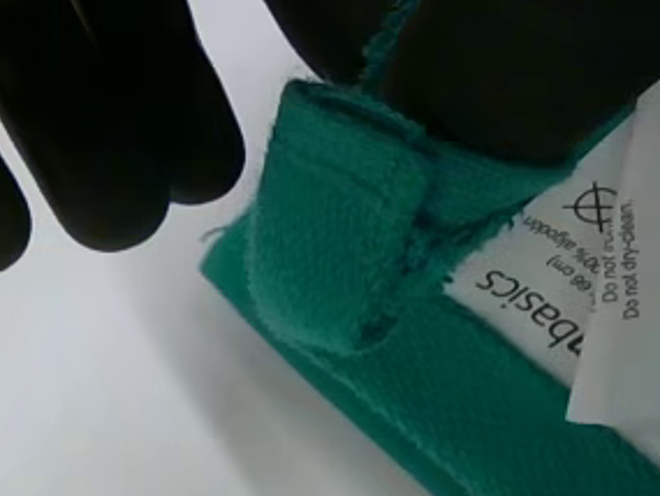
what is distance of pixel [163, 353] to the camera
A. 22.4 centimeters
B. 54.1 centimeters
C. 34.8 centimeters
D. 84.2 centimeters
A
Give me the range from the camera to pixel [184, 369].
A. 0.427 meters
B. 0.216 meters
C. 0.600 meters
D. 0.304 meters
B
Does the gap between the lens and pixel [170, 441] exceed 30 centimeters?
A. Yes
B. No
B
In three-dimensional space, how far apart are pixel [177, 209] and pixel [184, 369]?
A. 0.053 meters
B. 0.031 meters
A
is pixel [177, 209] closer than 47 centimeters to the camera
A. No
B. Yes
B
